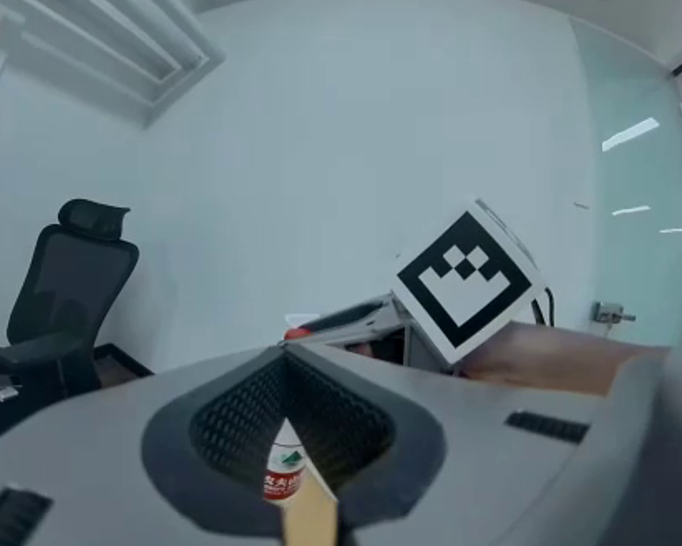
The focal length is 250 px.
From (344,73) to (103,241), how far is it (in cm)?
129.2

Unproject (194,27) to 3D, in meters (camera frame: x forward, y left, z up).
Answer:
(0.715, 0.666, 1.193)

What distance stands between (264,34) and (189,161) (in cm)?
86.5

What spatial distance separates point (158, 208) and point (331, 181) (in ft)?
3.215

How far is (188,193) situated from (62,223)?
62.9 centimetres

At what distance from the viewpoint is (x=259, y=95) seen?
3.266ft

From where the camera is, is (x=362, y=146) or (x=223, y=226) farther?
(x=223, y=226)

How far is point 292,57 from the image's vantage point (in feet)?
3.133

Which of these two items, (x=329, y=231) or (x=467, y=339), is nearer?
(x=467, y=339)

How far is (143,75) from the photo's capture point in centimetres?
92.3

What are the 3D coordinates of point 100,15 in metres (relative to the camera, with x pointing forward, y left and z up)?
(0.457, 1.163, 1.269)

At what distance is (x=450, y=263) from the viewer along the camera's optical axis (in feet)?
0.430

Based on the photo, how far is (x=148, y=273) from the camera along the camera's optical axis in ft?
3.817

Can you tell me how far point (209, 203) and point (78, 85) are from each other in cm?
99.5

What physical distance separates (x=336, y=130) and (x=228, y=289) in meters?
0.884

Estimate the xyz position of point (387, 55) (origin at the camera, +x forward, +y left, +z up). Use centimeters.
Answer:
(90.8, -26.9, 98.0)

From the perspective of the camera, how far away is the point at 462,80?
0.886 metres

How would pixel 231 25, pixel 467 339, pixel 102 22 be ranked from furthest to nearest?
pixel 231 25
pixel 102 22
pixel 467 339

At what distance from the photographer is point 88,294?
0.640m

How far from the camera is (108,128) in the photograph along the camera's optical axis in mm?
859

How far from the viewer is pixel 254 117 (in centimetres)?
100.9

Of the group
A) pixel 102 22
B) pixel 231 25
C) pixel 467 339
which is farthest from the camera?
pixel 231 25
